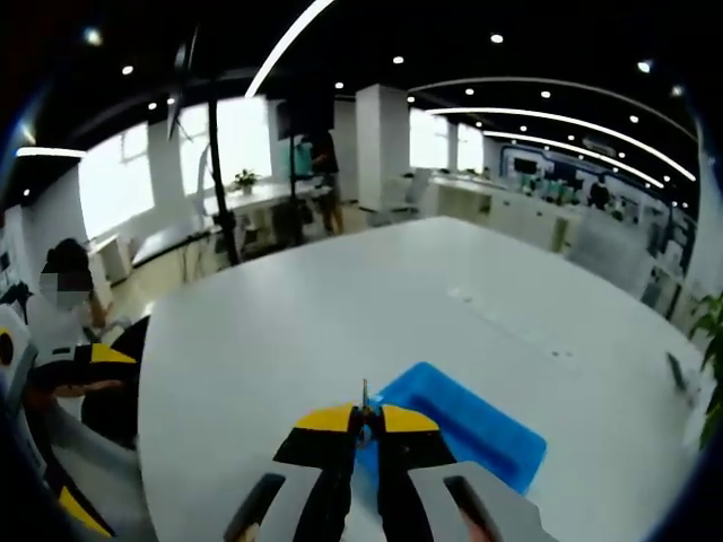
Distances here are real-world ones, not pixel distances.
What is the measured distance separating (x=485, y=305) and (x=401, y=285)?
7.01 inches

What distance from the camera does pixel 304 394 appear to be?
26.9cm

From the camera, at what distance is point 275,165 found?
10.533ft

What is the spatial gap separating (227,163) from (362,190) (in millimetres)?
2202

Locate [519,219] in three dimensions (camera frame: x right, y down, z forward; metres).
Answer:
(1.471, -0.656, 1.871)

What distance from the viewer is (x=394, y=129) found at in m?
3.177

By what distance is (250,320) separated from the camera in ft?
1.297

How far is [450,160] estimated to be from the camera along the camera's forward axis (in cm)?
460.2

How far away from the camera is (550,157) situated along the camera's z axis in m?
3.180

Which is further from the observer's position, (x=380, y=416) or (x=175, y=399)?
(x=175, y=399)

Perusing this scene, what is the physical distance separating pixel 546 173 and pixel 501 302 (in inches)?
203.02

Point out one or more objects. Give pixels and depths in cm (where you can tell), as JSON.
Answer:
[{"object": "container", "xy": [463, 434], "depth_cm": 21.0}, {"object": "tweezers", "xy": [364, 396]}]

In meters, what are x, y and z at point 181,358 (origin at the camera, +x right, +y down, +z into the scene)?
(-0.306, 0.117, 0.300)

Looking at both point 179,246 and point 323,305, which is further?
point 179,246

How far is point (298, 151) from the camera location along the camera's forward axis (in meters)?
1.515

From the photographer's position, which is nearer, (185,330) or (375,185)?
(185,330)

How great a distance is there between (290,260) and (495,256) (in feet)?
1.917

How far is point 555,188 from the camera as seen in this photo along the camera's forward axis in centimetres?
295.9
